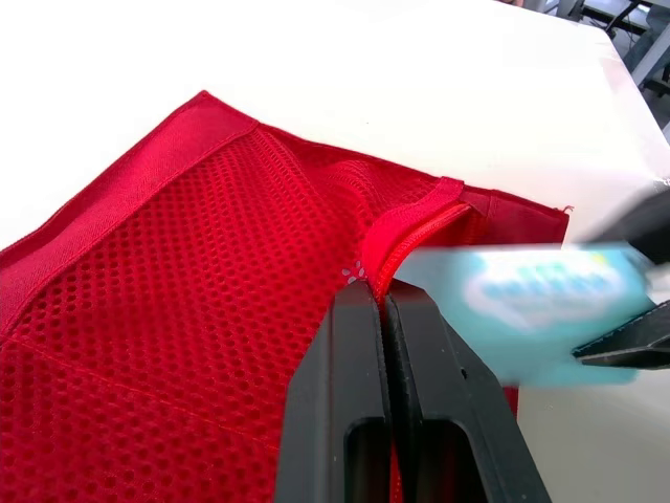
pixel x=404, y=302 depth (from camera) (centimetres) ... 7.5
farther target (pixel x=363, y=132, pixel x=646, y=311) ... pixel x=363, y=132
straight-line distance pixel x=608, y=302 to pixel x=612, y=263 (centimetres) ... 1.3
camera-to-pixel x=295, y=380 distance (centimetres) ... 6.4
